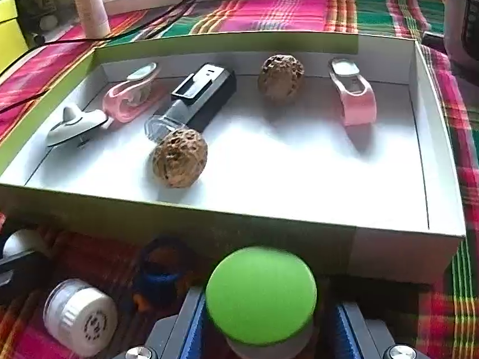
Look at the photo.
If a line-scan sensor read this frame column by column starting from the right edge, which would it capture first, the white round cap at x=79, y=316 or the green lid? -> the green lid
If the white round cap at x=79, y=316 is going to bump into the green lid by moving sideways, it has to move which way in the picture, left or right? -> right
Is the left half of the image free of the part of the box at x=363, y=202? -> yes
